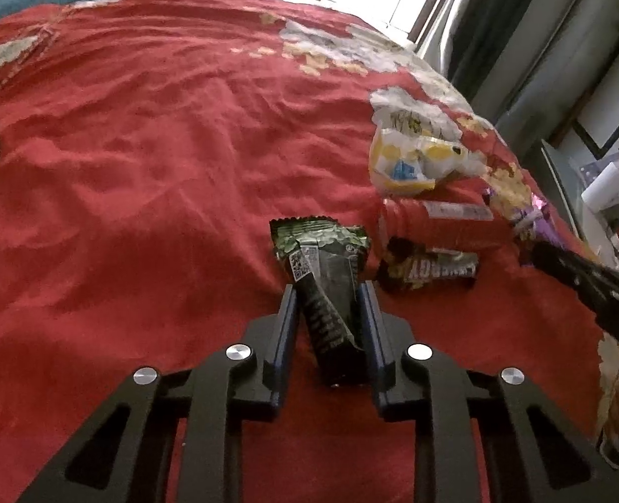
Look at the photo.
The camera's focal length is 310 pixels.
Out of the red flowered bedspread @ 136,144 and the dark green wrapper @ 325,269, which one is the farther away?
red flowered bedspread
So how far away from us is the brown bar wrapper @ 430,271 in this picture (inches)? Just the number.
6
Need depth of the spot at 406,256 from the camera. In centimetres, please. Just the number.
15
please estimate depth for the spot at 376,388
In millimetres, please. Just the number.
73
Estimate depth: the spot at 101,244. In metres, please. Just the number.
0.11
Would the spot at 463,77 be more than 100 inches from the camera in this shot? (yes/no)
No
